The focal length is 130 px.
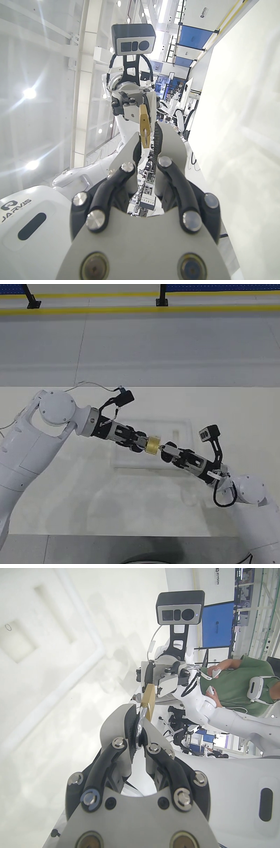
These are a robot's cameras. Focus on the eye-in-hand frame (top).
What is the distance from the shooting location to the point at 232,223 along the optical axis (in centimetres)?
27.0

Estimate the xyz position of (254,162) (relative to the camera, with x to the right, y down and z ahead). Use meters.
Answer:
(0.238, 0.048, 0.244)

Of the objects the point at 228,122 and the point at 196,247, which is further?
the point at 228,122

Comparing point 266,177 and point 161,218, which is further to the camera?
point 266,177

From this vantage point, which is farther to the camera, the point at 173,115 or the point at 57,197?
the point at 173,115

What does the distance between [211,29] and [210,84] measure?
3.774 m

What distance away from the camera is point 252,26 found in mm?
313

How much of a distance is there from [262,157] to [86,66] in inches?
170.71

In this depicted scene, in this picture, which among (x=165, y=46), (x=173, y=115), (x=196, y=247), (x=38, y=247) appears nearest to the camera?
(x=196, y=247)

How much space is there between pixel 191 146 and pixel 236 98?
413 millimetres

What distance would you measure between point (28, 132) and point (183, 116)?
3.653m

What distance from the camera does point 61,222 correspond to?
323 mm

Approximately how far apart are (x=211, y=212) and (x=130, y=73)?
264 mm

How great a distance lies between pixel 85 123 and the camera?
3980 millimetres

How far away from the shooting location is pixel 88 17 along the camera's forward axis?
3.187 m

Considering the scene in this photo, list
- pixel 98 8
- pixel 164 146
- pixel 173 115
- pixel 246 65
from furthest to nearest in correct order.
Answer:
1. pixel 98 8
2. pixel 173 115
3. pixel 246 65
4. pixel 164 146

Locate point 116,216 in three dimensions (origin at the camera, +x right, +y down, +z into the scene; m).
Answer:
(-0.012, 0.038, 0.064)

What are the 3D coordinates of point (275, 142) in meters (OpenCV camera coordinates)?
(0.199, 0.004, 0.166)

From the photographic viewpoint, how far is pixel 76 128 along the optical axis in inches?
159.38

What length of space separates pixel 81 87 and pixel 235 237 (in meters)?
4.353

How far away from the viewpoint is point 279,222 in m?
0.164

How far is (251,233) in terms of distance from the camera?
21.1 centimetres

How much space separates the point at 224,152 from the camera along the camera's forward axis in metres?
0.372
